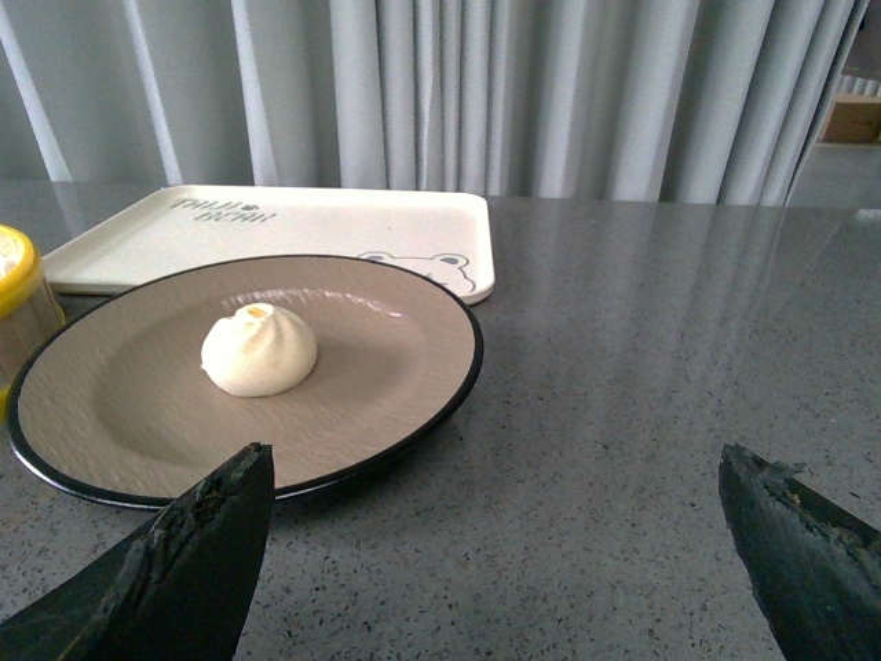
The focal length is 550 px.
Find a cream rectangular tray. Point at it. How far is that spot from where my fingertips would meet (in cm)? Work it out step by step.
Where the fingertips would meet: at (484, 460), depth ≈ 10.0 cm
Cream rectangular tray: at (182, 227), depth ≈ 58.0 cm
Forward = object depth − fingertip depth = 58.0 − 10.0 = 48.0 cm
Right of the fingertips ≈ -28.3 cm
Down from the fingertips ≈ -13.9 cm
Distance = √(forward² + right² + down²) = √(48.0² + (-28.3)² + (-13.9)²) = 57.4 cm
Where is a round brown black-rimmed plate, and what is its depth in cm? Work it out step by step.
Location: (120, 420)
Opposite edges: (10, 397), (481, 361)
Size in pixels = √((481 − 10)² + (397 − 361)²) = 472 px
Actual size ≈ 21.2 cm
Depth = focal length × actual size ÷ size in pixels = 550 × 21.2 ÷ 472 = 24.7 cm
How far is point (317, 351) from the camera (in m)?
0.33
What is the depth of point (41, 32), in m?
0.63
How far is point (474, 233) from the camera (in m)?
0.57
